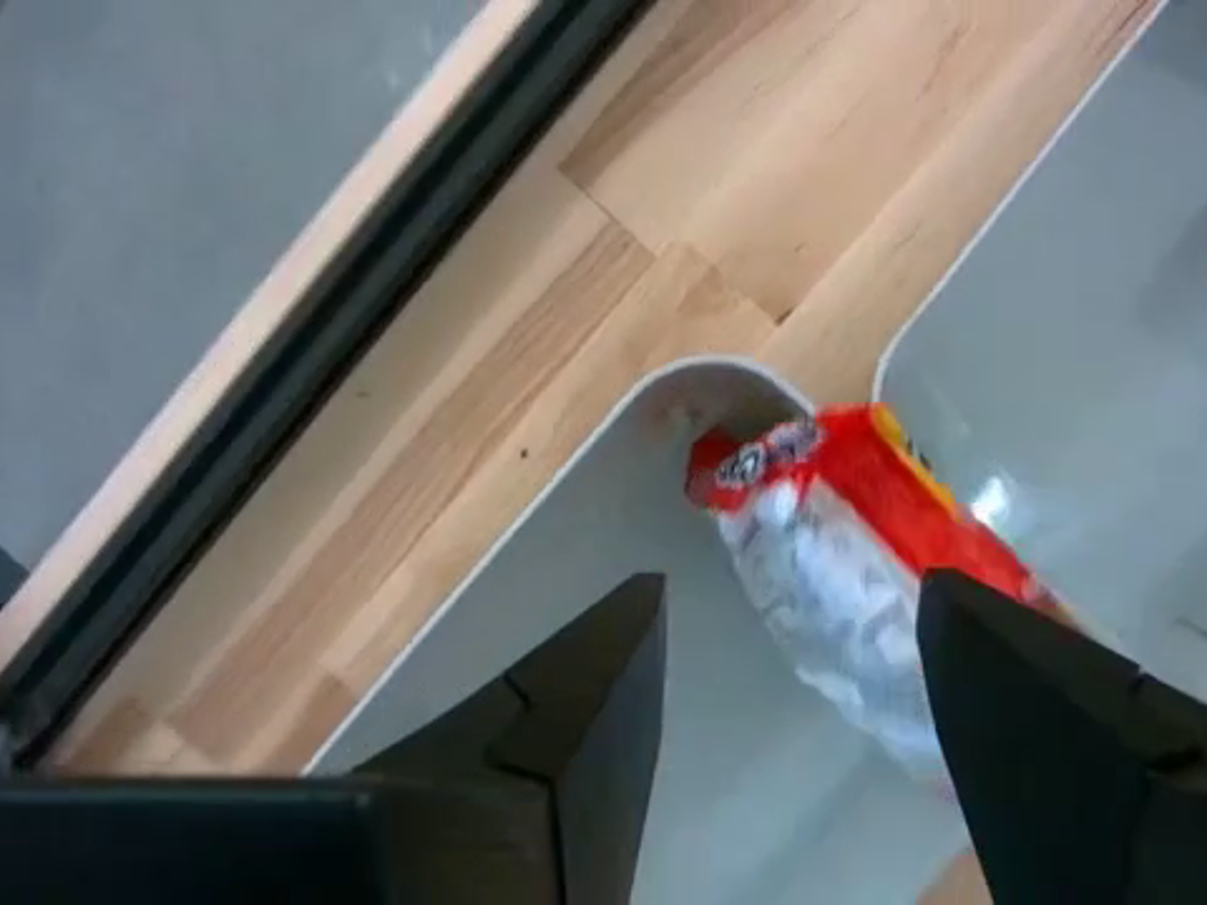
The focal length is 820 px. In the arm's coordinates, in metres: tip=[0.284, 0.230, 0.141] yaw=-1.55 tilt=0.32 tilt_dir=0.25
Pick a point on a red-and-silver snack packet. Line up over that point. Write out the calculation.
Red-and-silver snack packet: pixel (846, 541)
Where the gripper would land: (794, 568)
Error right in the picture ≈ 0.009 m
Error up in the picture ≈ 0.005 m
Picture right, in the arm's axes = (cos(yaw), sin(yaw)) = (cos(-1.55), sin(-1.55)) = (0.021, -1.000)
Picture up, in the arm's axes = (-sin(yaw), cos(yaw)) = (1.000, 0.021)
Move = error right × picture right + error up × picture up = 0.009 × (0.021, -1.000) + 0.005 × (1.000, 0.021) = (0.005, -0.009) m
New position = tip + move = (0.284, 0.230) + (0.005, -0.009) = (0.289, 0.221) m
Distance to move = √(0.005² + (-0.009)²) = 0.010 m
Lined up before the move (within 0.02 m)? 0.010 < 0.02, so yes
